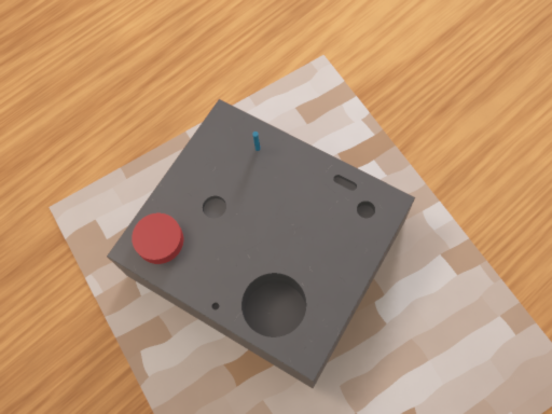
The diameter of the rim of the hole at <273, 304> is 4.6 cm.
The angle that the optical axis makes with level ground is 68 degrees.
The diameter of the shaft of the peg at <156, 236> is 3.6 cm.
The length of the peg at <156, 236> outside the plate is 1.1 cm.
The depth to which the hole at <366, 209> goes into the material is 0.8 cm.
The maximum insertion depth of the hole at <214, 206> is 0.5 cm.
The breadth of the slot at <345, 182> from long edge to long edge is 0.7 cm.
